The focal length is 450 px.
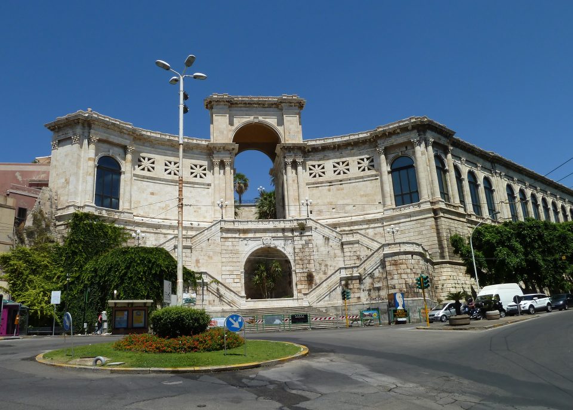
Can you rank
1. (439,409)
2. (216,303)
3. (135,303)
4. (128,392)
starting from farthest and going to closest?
(216,303)
(135,303)
(128,392)
(439,409)

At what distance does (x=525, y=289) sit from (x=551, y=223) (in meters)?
7.71

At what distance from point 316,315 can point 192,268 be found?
40.5ft

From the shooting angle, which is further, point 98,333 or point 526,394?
point 98,333

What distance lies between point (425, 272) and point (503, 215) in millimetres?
25123

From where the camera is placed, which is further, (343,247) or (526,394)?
(343,247)

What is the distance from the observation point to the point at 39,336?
102ft

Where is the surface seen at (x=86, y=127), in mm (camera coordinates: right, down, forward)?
(-20209, -7824, 45812)

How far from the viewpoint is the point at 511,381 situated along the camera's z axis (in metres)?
10.4

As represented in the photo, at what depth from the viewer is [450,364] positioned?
1294cm

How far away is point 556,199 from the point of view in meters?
75.9

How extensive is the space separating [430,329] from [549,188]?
6157 cm

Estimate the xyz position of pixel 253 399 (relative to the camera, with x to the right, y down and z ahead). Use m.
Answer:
(-0.67, 4.04, 9.38)

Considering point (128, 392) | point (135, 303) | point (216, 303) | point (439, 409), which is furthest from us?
point (216, 303)

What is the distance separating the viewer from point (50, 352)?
653 inches

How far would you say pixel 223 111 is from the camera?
5353cm

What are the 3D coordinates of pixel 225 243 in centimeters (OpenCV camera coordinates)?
(-581, 369, 4338)

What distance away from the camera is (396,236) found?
4825 centimetres

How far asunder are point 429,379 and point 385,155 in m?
43.0

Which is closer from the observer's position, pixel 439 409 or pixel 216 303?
pixel 439 409

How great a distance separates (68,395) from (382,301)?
30.8 metres

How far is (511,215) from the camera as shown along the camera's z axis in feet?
201

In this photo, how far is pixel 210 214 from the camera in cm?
5116
